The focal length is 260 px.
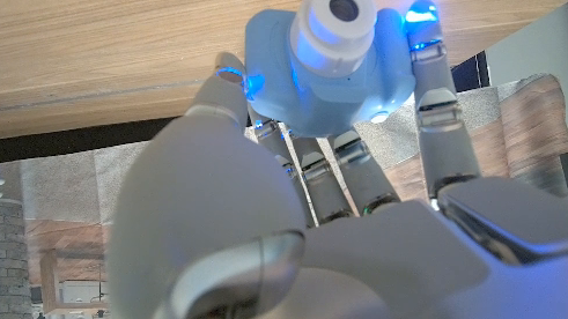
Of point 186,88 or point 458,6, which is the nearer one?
point 458,6

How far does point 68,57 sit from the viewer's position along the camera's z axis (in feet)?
1.087

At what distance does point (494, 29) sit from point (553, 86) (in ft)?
1.369

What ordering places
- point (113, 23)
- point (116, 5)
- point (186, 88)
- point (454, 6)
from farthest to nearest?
1. point (186, 88)
2. point (454, 6)
3. point (113, 23)
4. point (116, 5)

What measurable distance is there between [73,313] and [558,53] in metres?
2.398

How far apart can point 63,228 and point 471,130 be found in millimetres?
1119

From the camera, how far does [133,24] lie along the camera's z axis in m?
0.281

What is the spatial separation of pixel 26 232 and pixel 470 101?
4.090 feet

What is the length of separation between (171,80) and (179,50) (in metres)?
0.119

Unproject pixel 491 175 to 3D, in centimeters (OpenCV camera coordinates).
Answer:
(50.1, 3.4, 65.3)

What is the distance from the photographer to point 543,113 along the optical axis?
0.670 m

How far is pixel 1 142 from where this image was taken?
2.454 ft

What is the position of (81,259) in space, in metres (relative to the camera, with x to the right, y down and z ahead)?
(-0.572, 0.259, 0.697)

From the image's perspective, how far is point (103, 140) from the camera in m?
0.732

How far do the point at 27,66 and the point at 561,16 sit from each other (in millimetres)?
2261

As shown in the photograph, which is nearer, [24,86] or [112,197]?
[24,86]

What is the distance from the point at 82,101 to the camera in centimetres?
50.8

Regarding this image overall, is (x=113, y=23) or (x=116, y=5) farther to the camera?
(x=113, y=23)

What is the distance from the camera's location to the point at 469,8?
34.4cm

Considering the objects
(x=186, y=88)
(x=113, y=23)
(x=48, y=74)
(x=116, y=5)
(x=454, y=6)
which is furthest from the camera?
(x=186, y=88)

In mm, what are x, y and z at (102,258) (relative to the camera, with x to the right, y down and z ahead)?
(-511, 254, 696)

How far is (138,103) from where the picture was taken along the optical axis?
57.0 cm

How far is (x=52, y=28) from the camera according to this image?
268mm
